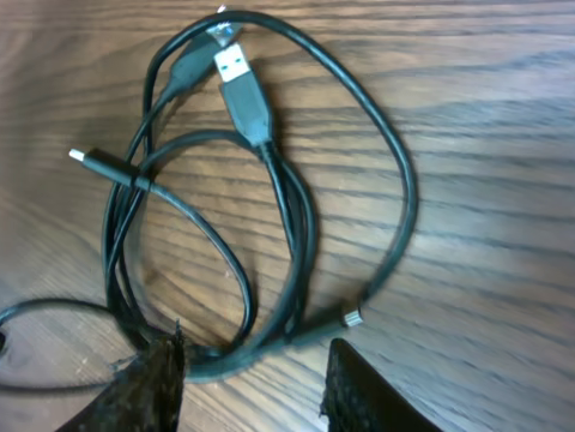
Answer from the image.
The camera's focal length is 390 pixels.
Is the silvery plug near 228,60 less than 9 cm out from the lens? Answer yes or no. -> no
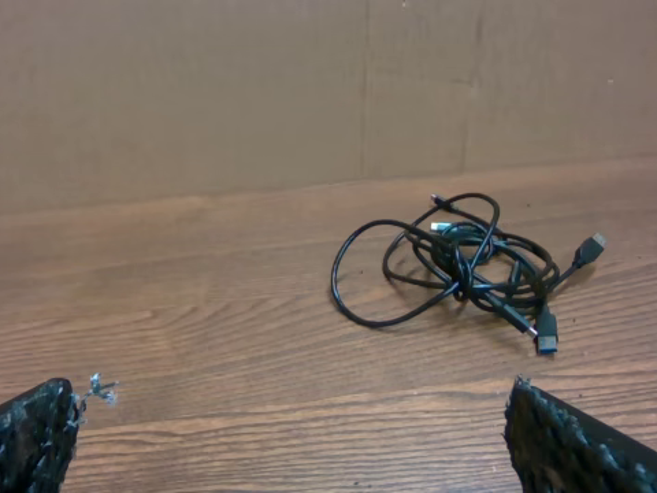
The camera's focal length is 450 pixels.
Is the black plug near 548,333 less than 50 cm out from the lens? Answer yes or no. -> yes
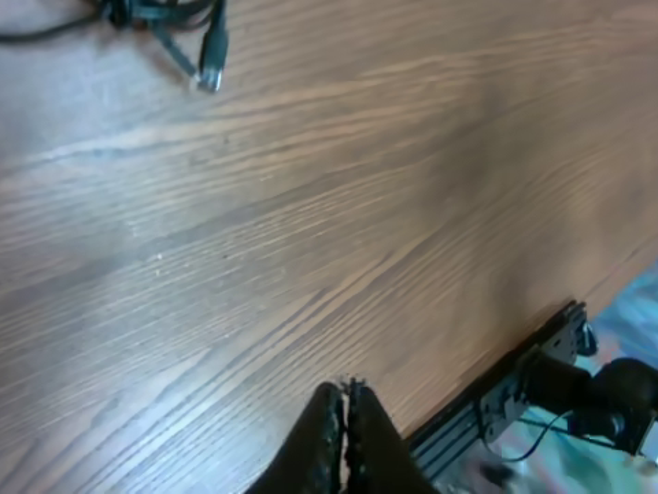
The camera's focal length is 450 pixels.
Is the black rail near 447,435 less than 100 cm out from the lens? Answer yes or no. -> yes
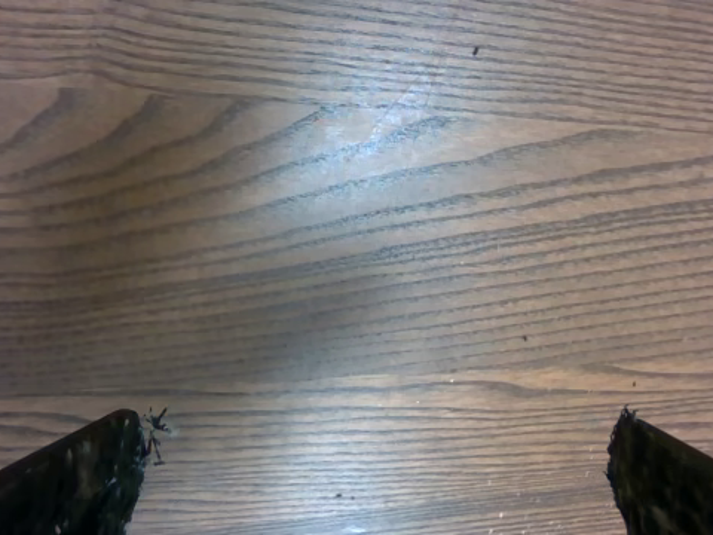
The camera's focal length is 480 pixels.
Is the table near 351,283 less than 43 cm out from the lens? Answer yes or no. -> yes
